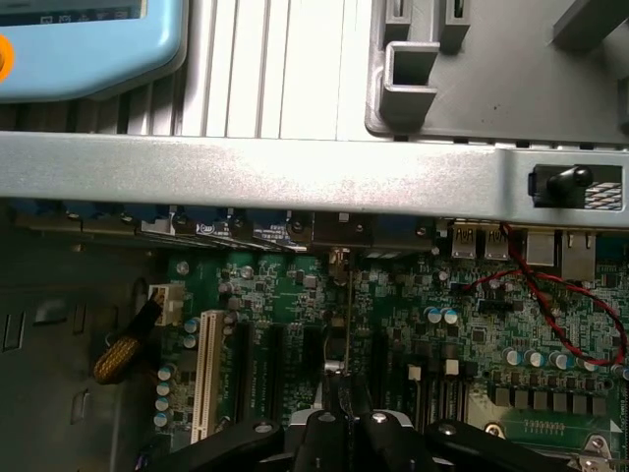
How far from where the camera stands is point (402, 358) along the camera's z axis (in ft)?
0.748

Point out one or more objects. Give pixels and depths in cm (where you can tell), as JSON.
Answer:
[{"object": "thin green-edged gpu card", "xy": [346, 324]}, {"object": "large green motherboard", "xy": [296, 324], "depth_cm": 23.6}]

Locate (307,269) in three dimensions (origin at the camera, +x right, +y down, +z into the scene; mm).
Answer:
(-4, 18, 238)

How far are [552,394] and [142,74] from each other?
0.312 metres

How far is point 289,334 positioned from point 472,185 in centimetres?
17.3

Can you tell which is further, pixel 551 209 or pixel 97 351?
pixel 97 351

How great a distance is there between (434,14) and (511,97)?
0.075 meters

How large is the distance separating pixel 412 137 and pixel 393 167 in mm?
178

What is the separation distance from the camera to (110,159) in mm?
93

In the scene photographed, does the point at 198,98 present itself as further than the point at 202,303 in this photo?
Yes

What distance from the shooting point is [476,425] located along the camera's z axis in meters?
0.222

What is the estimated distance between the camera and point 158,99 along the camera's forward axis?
0.270 meters

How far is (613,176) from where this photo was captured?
84 millimetres

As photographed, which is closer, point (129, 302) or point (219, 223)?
point (219, 223)

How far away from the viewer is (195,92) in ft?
0.877

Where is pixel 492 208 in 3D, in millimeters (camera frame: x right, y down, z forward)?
(39, -7, 85)

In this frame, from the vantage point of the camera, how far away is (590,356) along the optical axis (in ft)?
0.718

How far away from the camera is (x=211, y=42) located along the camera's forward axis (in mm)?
271
